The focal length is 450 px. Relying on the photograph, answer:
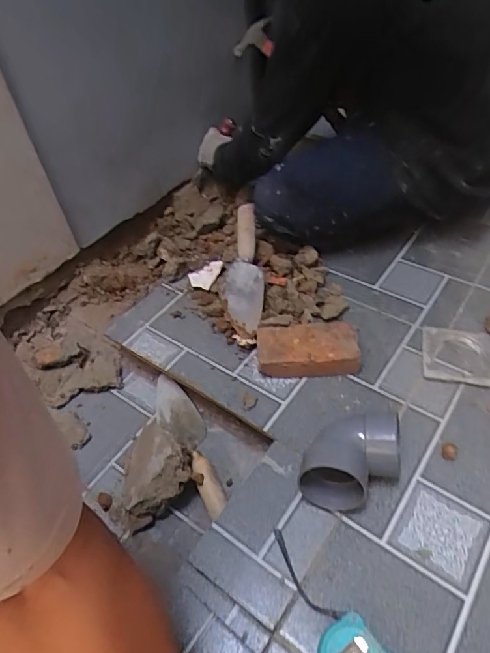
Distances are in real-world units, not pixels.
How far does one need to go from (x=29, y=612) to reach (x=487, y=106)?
35.83 inches

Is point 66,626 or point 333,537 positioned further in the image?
point 333,537

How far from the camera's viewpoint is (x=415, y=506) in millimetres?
563

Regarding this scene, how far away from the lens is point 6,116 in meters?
0.729

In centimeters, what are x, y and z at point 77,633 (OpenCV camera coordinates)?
(-10.5, 19.1, 28.2)

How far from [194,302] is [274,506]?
1.330ft

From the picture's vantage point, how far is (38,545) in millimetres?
260

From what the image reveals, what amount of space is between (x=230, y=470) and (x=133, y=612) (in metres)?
0.400

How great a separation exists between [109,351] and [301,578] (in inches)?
21.49

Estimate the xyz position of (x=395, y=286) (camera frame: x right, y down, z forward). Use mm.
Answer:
(275, -73, 828)

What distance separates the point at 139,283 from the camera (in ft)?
3.236

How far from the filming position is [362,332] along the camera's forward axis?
741mm

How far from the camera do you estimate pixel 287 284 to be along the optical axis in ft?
2.593

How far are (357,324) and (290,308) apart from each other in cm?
11.6

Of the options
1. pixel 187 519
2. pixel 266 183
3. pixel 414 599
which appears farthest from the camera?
pixel 266 183

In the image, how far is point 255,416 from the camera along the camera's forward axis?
66.7 centimetres

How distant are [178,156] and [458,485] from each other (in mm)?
989

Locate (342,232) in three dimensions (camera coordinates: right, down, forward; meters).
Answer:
(0.179, -0.173, 0.833)

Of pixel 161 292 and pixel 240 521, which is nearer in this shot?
pixel 240 521

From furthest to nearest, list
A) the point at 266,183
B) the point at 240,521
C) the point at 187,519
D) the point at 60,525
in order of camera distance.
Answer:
the point at 266,183
the point at 187,519
the point at 240,521
the point at 60,525

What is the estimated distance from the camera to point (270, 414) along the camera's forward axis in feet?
2.193

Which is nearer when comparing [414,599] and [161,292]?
[414,599]

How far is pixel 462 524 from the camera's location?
1.789 feet
